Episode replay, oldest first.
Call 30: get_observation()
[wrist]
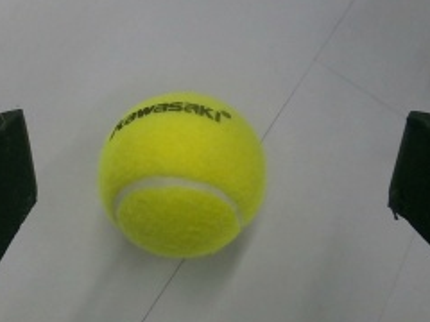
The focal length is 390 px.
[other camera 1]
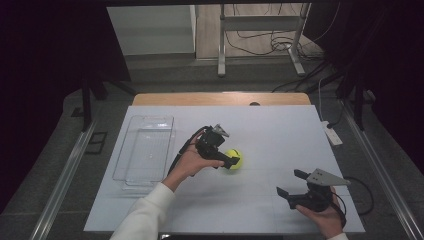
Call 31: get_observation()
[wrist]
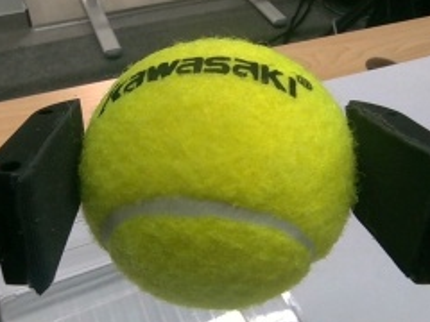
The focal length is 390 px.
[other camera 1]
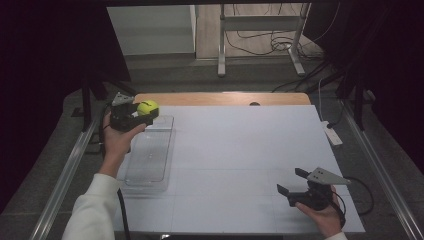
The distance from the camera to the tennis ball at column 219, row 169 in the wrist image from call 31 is 7.9 centimeters.
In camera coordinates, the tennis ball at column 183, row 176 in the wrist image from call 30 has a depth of 12.7 centimeters.
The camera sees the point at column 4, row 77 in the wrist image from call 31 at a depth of 140.4 centimeters.
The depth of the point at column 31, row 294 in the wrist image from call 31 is 24.2 centimeters.
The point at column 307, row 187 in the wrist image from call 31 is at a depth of 8.4 centimeters.
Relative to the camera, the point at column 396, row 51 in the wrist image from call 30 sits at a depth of 25.6 centimeters.
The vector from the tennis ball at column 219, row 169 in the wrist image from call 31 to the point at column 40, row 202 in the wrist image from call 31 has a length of 3.8 centimeters.
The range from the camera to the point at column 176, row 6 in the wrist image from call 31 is 188.9 centimeters.
